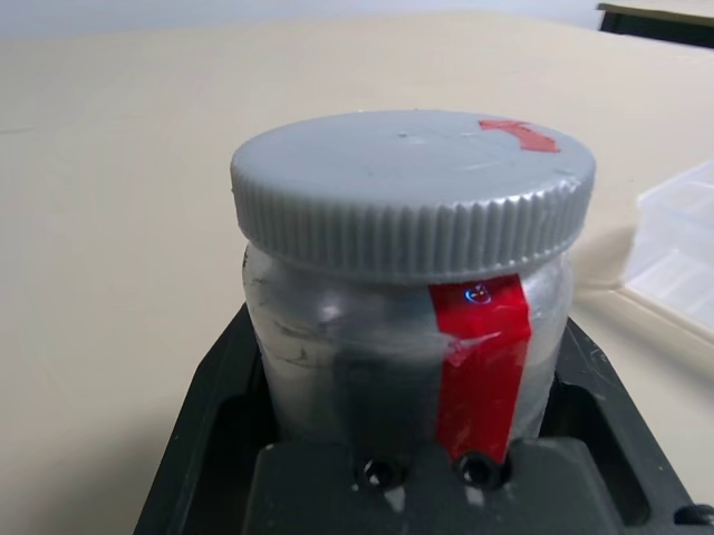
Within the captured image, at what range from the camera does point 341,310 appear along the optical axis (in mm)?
64

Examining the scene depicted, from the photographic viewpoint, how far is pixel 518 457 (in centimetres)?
6.0

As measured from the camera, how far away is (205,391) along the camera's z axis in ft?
0.265

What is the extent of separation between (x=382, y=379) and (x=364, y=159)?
0.112 feet

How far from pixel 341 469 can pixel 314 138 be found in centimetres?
5.6

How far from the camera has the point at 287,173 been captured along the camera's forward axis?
0.064 meters

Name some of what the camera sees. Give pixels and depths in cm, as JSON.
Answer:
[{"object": "grey screw cap", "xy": [413, 190], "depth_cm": 5.9}]

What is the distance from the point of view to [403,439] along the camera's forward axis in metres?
0.071

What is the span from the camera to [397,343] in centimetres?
6.3

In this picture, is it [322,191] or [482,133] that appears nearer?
[322,191]

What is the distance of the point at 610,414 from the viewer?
0.073 meters

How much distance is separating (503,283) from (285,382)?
0.039 metres

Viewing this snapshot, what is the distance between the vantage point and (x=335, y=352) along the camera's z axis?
66 millimetres

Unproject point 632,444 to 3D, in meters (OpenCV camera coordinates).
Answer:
(0.043, 0.027, 0.068)

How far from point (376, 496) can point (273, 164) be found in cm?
4.9

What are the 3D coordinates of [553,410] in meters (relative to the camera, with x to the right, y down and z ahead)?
(0.038, 0.027, 0.084)
